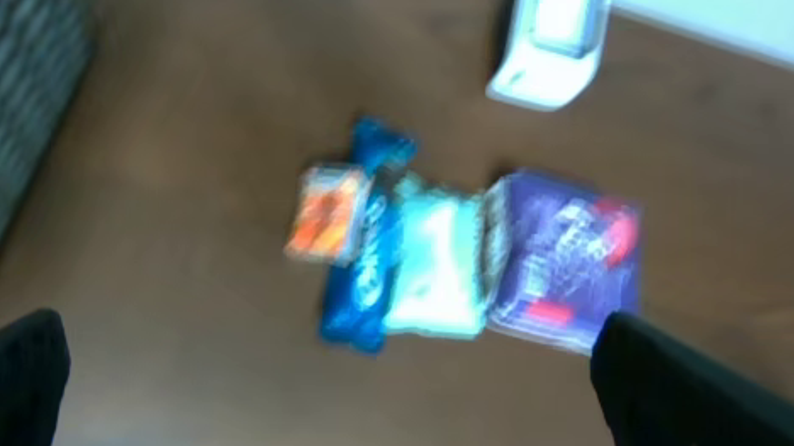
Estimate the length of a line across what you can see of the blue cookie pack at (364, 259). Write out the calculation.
Real size ≈ 18.8 cm
Edges: (350, 343), (386, 129)
Size in pixels = √((386 − 350)² + (343 − 129)²) = 217 px
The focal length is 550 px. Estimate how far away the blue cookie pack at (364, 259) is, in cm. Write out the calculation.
Depth = focal length × real size ÷ size in pixels = 550 × 18.8 ÷ 217 = 47.6 cm
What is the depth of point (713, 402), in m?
0.067
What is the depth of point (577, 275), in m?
0.454
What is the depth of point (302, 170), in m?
0.501
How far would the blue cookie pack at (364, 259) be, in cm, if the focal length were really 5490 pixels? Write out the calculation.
Depth = focal length × real size ÷ size in pixels = 5490 × 18.8 ÷ 217 = 475.6 cm
